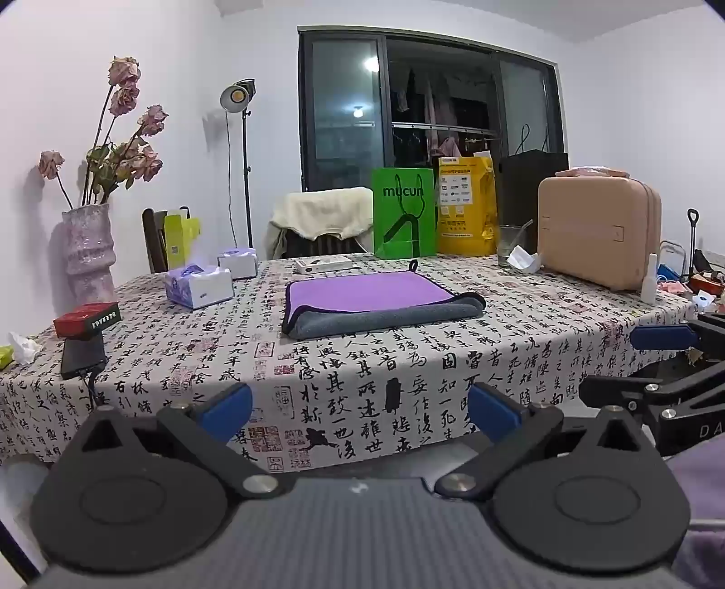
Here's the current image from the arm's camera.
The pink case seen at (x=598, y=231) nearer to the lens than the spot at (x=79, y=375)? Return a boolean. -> False
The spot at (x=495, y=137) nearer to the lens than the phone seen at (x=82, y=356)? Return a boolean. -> False
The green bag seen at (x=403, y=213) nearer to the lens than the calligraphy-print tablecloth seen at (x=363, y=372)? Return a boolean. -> False
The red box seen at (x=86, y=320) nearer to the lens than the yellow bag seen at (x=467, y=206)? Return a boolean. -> True
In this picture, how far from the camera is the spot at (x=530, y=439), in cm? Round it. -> The estimated depth of the spot at (x=530, y=439) from the camera is 7 centimeters.
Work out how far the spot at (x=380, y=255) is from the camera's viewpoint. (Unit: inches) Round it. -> The spot at (x=380, y=255) lies at roughly 40 inches from the camera.
